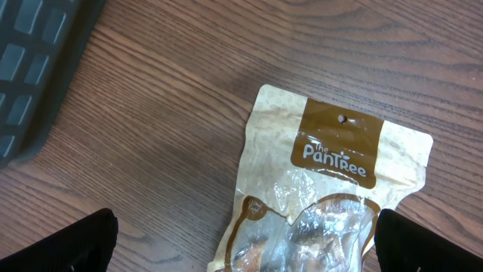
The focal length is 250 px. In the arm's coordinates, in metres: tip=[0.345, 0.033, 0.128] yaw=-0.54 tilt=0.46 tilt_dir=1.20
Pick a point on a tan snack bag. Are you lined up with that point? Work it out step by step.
Tan snack bag: at (334, 162)
Spot straight below the gripper: (252, 175)
Offset right in the picture: about 0.066 m
Offset up in the picture: about 0.012 m
Picture right, in the arm's axes = (cos(yaw), sin(yaw)) = (cos(-0.54), sin(-0.54)) = (0.858, -0.514)
Picture up, in the arm's axes = (-sin(yaw), cos(yaw)) = (0.514, 0.858)
Move = offset right * picture right + offset up * picture up = 0.066 * (0.858, -0.514) + 0.012 * (0.514, 0.858) = (0.063, -0.024) m
Goal = tip + move = (0.345, 0.033) + (0.063, -0.024) = (0.408, 0.009) m
Length of the move = sqrt(0.063^2 + (-0.024)^2) = 0.067 m
Lined up (within 0.02 m)? 0.067 >= 0.02, so no
